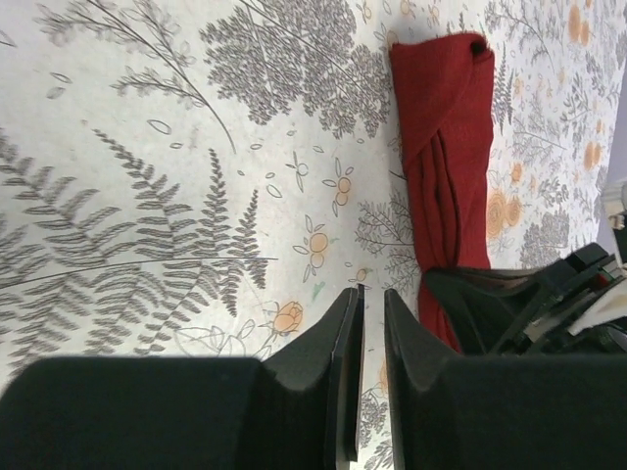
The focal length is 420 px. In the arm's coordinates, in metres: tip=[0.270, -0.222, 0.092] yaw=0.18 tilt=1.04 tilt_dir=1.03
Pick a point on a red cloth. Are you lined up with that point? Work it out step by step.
Red cloth: at (443, 68)
Where the gripper would land if lowered vertically: (245, 259)
Offset right in the picture ≈ 0.119 m
Offset up in the picture ≈ 0.102 m
Picture right, in the arm's axes = (cos(yaw), sin(yaw)) = (cos(0.18), sin(0.18)) = (0.984, 0.179)
Picture up, in the arm's axes = (-sin(yaw), cos(yaw)) = (-0.179, 0.984)
Move = offset right × picture right + offset up × picture up = 0.119 × (0.984, 0.179) + 0.102 × (-0.179, 0.984) = (0.099, 0.122) m
New position = tip + move = (0.270, -0.222) + (0.099, 0.122) = (0.369, -0.100) m
Distance to move = √(0.099² + 0.122²) = 0.157 m
Lined up (within 0.02 m)? 0.157 ≥ 0.02, so no
